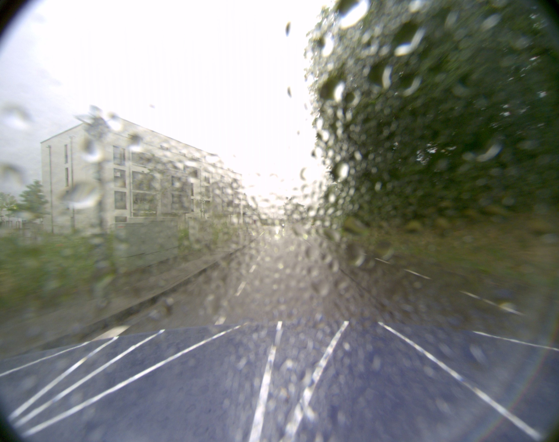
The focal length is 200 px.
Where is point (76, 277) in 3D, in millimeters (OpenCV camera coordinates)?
(-4623, 1221, 4453)

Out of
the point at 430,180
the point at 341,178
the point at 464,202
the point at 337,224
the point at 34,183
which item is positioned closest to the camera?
the point at 464,202

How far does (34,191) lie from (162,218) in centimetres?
2123

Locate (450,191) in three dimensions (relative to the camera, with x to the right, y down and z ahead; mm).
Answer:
(7805, -1449, 8996)

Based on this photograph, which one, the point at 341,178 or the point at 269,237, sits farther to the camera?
the point at 269,237

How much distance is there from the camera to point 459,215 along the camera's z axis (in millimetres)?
8911

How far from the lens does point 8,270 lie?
11.5 feet

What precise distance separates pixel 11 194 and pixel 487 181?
51298 mm

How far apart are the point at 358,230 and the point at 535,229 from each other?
481 inches

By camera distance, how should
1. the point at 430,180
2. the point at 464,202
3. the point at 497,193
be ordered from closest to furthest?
the point at 497,193 → the point at 464,202 → the point at 430,180

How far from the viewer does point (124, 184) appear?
1045 inches

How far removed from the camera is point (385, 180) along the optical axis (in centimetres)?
1108

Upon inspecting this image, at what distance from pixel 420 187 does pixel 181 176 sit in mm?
32691

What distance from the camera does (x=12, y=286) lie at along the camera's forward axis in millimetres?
3551

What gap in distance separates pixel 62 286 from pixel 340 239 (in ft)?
55.9

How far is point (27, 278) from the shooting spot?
395 centimetres

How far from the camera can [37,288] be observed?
12.7 ft

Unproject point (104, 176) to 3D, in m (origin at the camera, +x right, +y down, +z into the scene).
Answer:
(-21.92, -5.86, 24.50)

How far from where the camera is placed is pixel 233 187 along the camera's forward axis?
143ft

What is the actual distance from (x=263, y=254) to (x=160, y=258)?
15.3 ft

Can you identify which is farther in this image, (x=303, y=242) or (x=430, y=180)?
(x=303, y=242)

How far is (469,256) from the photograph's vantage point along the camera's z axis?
6459 mm

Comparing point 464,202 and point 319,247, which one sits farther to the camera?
point 319,247
